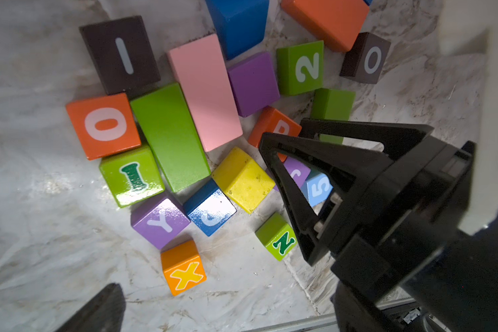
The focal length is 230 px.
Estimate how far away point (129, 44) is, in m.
0.112
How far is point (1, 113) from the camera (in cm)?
11.4
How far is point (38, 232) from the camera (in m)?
0.140
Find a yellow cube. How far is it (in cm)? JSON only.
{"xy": [240, 178], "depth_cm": 14.8}
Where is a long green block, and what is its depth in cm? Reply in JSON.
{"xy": [160, 110], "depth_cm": 12.8}
